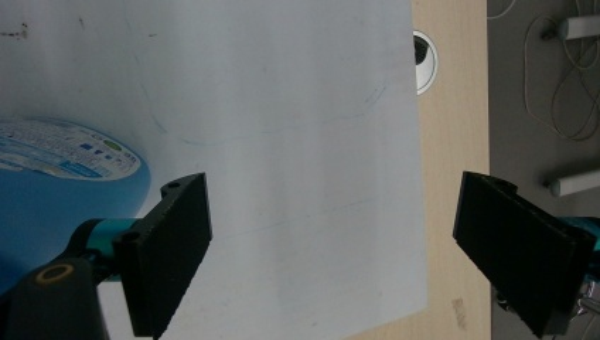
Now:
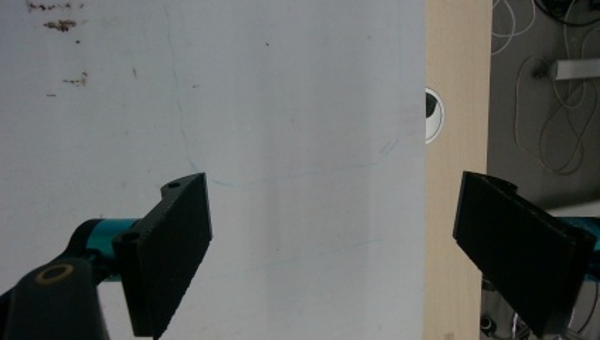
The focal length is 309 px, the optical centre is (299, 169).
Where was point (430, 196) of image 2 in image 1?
[427, 151]
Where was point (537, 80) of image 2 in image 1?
[546, 41]
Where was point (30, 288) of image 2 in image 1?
on the gripper
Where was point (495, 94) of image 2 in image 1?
[502, 59]
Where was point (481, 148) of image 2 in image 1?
[481, 96]
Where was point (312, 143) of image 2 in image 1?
[288, 95]
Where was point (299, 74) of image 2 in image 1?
[267, 17]
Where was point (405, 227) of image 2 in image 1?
[400, 184]
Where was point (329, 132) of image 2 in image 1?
[306, 81]
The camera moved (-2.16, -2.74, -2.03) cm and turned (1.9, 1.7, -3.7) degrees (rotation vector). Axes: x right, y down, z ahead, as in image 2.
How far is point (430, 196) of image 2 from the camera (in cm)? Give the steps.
Same point in image 1: (427, 151)
Lens distortion: small
With the camera's turn undone = (427, 151) rotated by (-1.9, -1.7, 3.7) degrees = (417, 169)
Parallax in y = 169 - 196 = -27 px
Pixels from centre = 169 - 169 = 0 px
Depth = (focal length · move down - pixels from centre · move ahead) / parallax = (309 · (-2.74) - 0 · (-2.03)) / (-27) = (-846.66 - 0) / (-27) = -846.66 / (-27) = 31.4 cm
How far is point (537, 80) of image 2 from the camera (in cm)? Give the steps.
Same point in image 1: (546, 41)
Lens distortion: small
With the camera's turn undone = (546, 41) rotated by (-1.9, -1.7, 3.7) degrees = (536, 71)
Parallax in y = 71 - 80 = -9 px, too small to triangulate
Depth ≈ 120.8 cm
